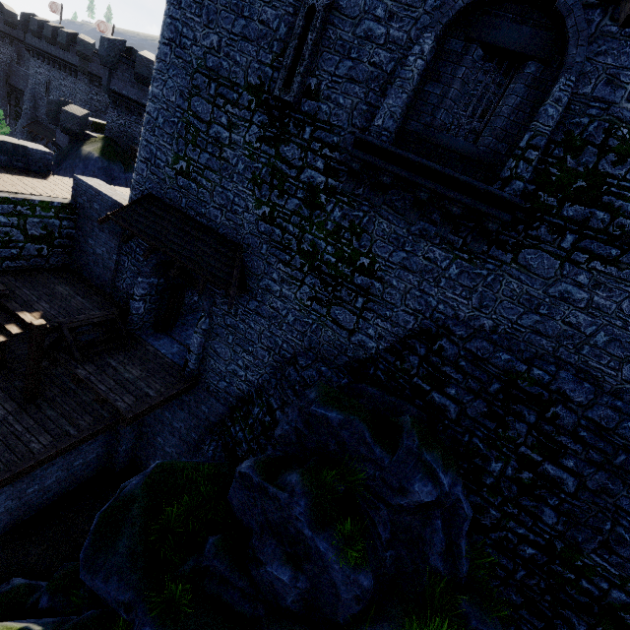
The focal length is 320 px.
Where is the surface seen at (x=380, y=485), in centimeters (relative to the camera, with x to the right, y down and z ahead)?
(149, 389, 717)

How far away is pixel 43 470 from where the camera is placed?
11.0 metres

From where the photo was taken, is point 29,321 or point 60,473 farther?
point 60,473

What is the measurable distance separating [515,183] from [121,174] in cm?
2792

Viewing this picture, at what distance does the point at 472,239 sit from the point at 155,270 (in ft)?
36.3

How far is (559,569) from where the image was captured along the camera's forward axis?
7.71 m

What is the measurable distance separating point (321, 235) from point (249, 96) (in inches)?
180

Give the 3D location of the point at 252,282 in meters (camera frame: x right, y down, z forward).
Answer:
(-2.08, -1.10, 10.46)

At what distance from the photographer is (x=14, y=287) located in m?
11.2

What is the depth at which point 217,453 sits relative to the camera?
11211 mm

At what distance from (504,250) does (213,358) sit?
9.91 m

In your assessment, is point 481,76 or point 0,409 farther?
point 481,76

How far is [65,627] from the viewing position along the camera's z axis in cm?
734

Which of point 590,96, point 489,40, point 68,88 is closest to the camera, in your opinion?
point 590,96

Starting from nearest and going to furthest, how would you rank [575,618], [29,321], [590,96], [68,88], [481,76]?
[590,96] → [575,618] → [29,321] → [481,76] → [68,88]

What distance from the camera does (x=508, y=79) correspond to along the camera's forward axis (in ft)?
24.0

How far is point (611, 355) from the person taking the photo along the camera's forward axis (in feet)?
23.5

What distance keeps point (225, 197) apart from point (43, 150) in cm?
1032

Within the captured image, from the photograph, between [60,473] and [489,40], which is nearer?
[489,40]

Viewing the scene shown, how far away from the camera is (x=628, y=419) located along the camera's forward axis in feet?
23.2

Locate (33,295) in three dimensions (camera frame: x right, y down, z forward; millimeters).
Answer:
(-10030, -685, 11242)

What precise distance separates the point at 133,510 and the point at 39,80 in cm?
5414

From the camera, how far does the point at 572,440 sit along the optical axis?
24.2 ft
